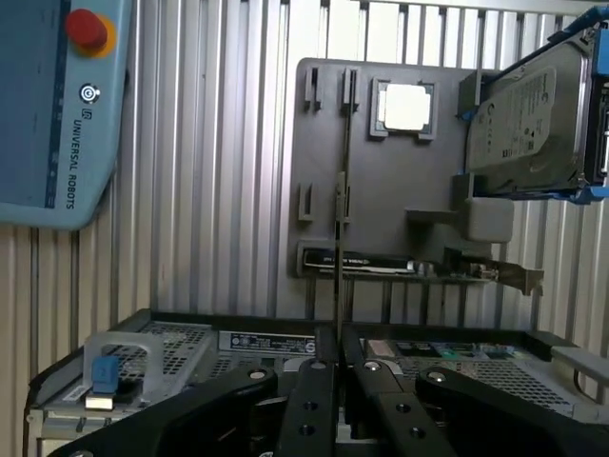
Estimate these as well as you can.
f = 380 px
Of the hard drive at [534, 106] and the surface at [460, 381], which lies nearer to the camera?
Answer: the surface at [460, 381]
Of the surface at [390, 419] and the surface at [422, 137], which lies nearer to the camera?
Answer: the surface at [390, 419]
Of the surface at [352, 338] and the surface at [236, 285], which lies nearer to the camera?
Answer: the surface at [352, 338]
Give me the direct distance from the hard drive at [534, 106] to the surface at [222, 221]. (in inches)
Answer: ~11.1 inches
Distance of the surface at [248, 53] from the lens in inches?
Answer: ~14.5 inches
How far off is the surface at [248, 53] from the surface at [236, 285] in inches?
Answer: ~9.1 inches
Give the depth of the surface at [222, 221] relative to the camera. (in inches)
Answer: ~14.7 inches
